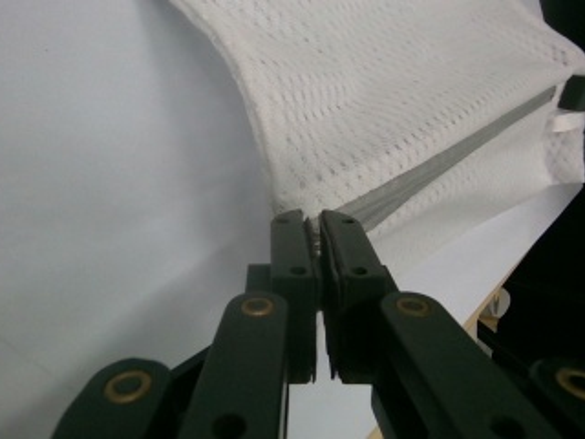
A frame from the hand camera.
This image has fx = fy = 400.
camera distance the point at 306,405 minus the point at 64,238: 6 centimetres
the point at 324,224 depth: 11 centimetres
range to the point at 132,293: 13 centimetres
